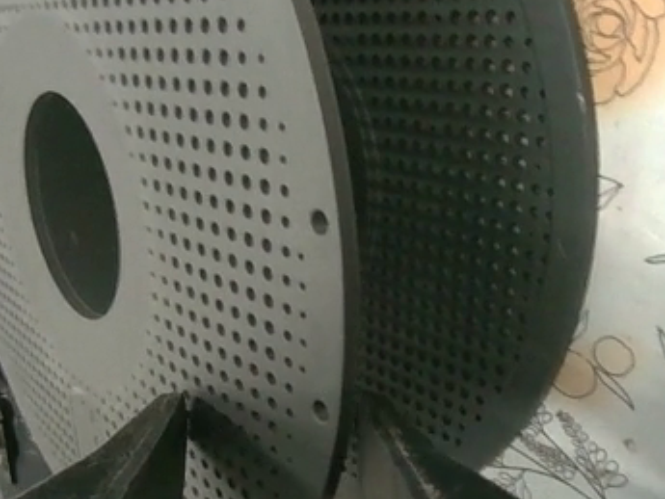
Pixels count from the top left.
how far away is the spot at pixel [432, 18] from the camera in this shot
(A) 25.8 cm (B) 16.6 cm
B
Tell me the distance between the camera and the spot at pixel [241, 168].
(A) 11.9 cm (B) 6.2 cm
A
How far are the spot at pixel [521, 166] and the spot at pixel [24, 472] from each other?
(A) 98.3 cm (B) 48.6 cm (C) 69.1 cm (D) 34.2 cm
B
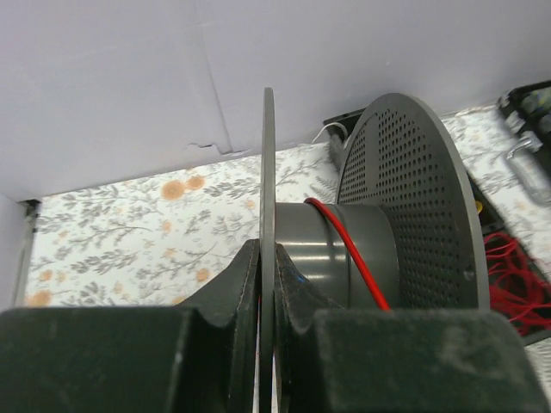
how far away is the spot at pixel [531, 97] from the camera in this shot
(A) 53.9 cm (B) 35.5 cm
A
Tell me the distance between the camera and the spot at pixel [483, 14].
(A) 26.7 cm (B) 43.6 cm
B
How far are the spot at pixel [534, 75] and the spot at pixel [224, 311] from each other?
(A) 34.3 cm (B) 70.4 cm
B
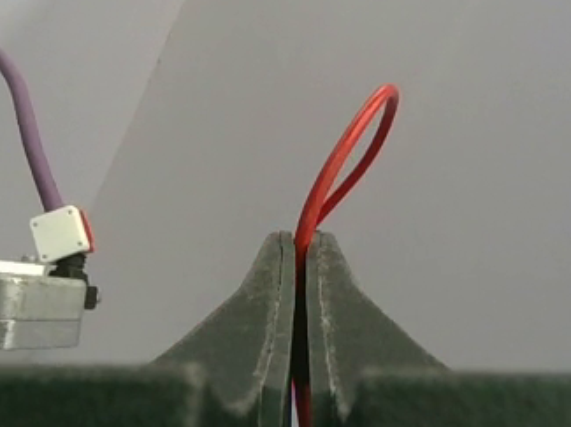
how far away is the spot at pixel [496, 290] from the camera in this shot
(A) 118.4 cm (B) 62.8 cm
B
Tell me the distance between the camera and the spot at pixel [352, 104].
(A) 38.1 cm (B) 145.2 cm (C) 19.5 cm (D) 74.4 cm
D
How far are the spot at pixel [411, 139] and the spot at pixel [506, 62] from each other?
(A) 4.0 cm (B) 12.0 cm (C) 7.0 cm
B
